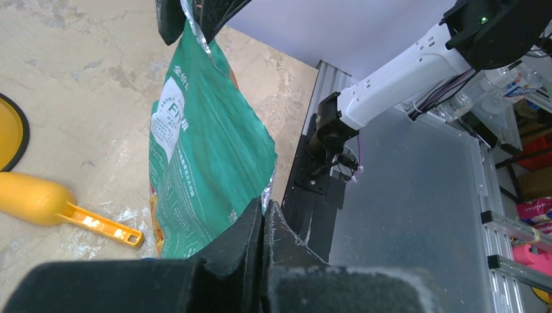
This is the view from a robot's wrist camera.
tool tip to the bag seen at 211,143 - 5 cm
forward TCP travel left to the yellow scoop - 13 cm
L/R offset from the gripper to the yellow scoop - 32 cm to the left
